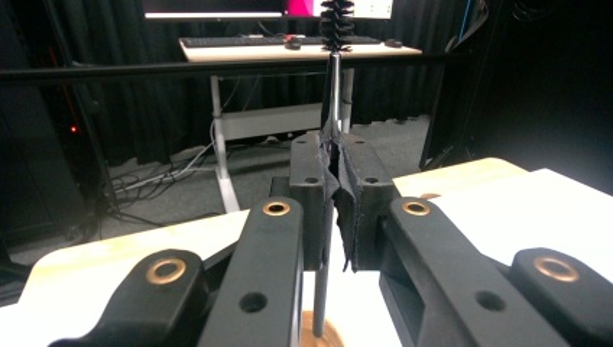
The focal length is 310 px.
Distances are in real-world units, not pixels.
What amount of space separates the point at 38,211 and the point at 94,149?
329mm

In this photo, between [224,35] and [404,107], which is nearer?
[224,35]

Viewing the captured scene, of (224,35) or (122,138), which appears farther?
(122,138)

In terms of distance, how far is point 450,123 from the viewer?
1457 mm

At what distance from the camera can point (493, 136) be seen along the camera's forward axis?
136.2 cm

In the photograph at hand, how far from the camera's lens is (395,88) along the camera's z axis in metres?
2.451

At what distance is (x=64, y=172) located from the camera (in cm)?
119.6

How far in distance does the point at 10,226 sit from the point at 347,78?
5.414 feet

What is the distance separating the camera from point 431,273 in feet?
0.186

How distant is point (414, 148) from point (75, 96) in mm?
1932

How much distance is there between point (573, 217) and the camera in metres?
0.450

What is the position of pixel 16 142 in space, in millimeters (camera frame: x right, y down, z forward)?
(-1016, -110, 1092)

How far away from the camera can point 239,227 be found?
431 mm

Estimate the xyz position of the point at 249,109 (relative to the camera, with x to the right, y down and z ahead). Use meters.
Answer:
(-0.360, -0.408, 1.983)

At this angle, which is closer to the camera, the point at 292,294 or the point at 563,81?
the point at 292,294

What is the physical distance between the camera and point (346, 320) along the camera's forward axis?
0.293 metres

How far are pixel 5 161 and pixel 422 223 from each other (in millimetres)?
1506

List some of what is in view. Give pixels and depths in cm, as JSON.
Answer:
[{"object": "thin brush", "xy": [333, 87], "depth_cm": 11.5}]
